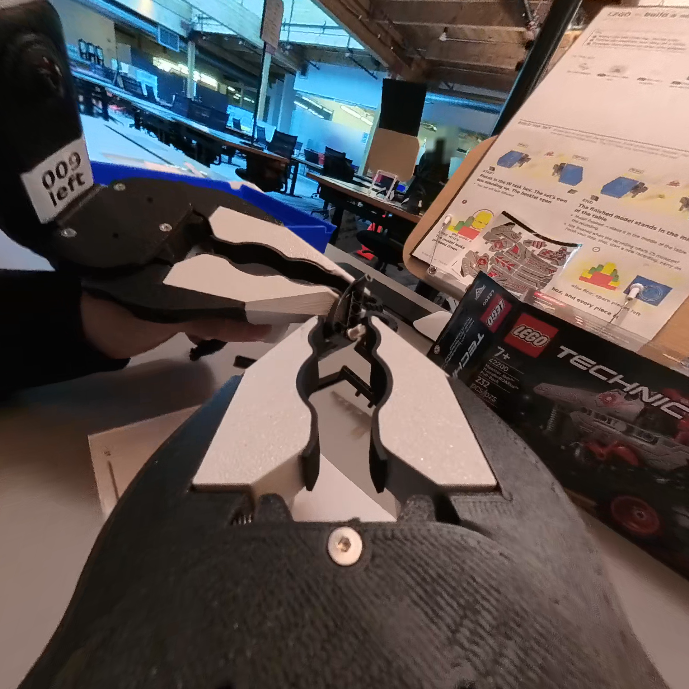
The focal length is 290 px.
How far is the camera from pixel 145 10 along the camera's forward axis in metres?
4.700

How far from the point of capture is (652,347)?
245 mm

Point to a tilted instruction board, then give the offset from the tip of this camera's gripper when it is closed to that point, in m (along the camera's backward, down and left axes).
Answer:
(596,186), offset (-0.194, -0.175, -0.303)

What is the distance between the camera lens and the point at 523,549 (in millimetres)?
53

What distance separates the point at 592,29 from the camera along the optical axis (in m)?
0.405

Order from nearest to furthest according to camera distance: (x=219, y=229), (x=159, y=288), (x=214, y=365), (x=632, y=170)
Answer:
(x=159, y=288), (x=219, y=229), (x=214, y=365), (x=632, y=170)

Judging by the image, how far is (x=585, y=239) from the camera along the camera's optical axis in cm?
34.2

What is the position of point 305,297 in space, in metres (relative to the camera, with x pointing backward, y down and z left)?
(-0.151, -0.024, 0.020)

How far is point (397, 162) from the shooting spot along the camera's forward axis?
1.788 meters

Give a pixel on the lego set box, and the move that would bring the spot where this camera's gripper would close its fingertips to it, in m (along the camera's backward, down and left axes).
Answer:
(559, 373), offset (-0.091, 0.038, -0.181)

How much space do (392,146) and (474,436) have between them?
212.9 cm

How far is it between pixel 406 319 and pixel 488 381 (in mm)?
246

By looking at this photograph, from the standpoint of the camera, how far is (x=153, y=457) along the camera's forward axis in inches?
2.69

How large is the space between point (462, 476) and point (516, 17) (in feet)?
21.372

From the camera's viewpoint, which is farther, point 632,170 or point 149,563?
point 632,170

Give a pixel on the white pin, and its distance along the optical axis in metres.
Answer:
(356, 330), 0.147 metres

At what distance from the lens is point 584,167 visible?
357 mm

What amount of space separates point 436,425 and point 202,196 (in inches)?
7.17

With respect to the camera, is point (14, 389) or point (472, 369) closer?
point (14, 389)

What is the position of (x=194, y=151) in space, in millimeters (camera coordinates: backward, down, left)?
(-3474, -2313, 1805)
